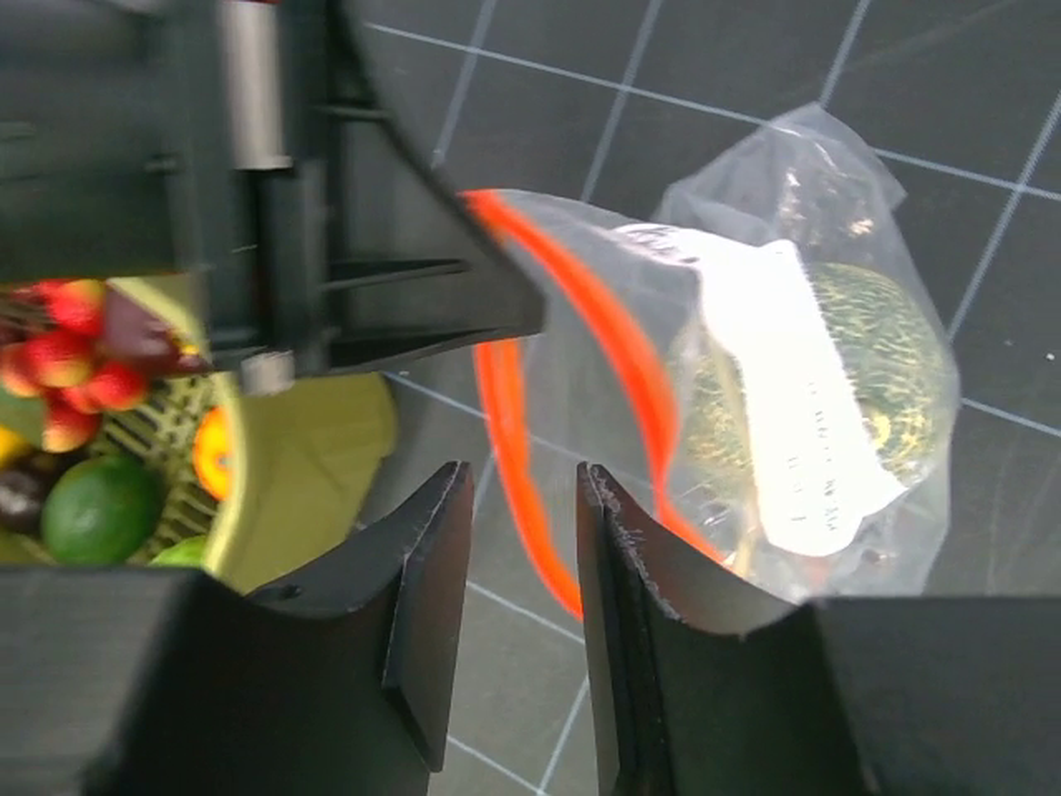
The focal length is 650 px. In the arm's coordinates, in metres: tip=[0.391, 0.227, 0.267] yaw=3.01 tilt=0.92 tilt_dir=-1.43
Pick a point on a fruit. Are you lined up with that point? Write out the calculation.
Fruit: pixel (105, 506)
Spot straight below the gripper: (666, 429)
Offset right in the image ~ -0.367 m
Offset up in the image ~ -0.058 m
Image right, in the arm's axes = (cos(yaw), sin(yaw)) = (cos(3.01), sin(3.01)) = (-0.991, 0.131)
Image up, in the arm's axes = (-sin(yaw), cos(yaw)) = (-0.131, -0.991)
Move = offset right * image right + offset up * image up = -0.367 * (-0.991, 0.131) + (-0.058) * (-0.131, -0.991) = (0.371, 0.009) m
Target = tip + move = (0.391, 0.227) + (0.371, 0.009) = (0.762, 0.236) m
Length of the move = sqrt(0.371**2 + 0.009**2) = 0.371 m
Lined up (within 0.02 m)? 0.371 >= 0.02, so no
